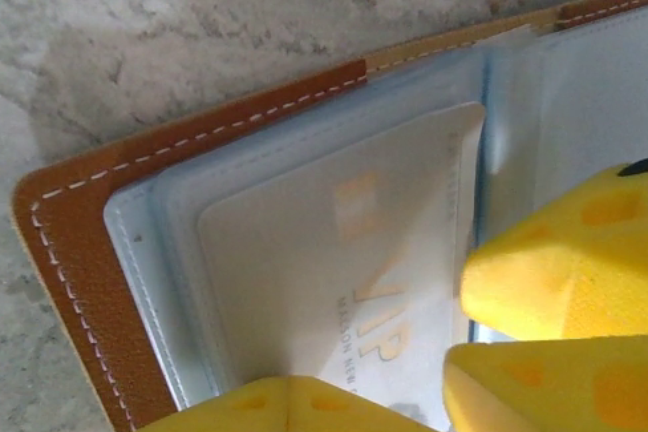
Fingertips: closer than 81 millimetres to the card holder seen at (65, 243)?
yes
